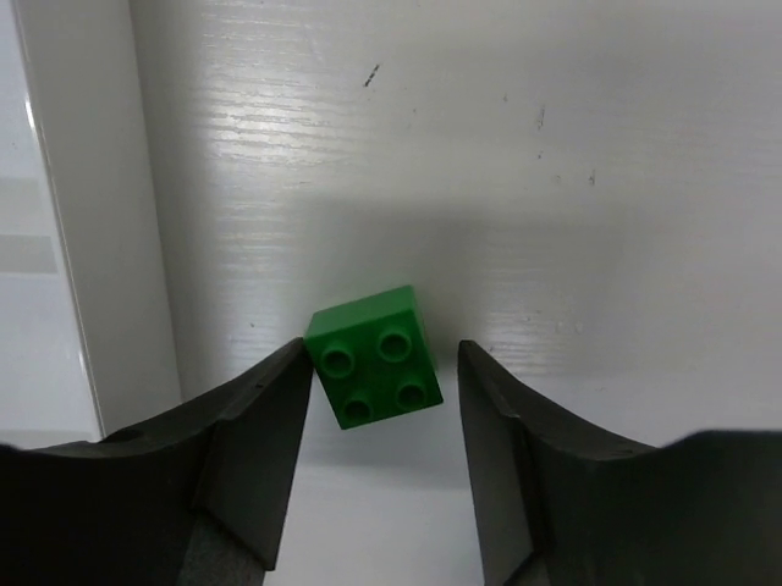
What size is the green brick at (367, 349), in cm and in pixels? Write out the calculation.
Physical size ≈ 3.4 cm
Edges: (354, 301), (387, 416)
Size in the image = √((387 - 354)² + (416 - 301)²) = 120 px
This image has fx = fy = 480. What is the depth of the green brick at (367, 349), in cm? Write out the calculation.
Distance from the camera = focal length · physical size / size in the image = 480 · 3.4 / 120 = 13.6 cm
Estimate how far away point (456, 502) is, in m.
0.172
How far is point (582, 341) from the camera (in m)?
0.151
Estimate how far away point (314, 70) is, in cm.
12.3
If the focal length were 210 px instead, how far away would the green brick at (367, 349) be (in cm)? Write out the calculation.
Distance from the camera = focal length · physical size / size in the image = 210 · 3.4 / 120 = 6.0 cm
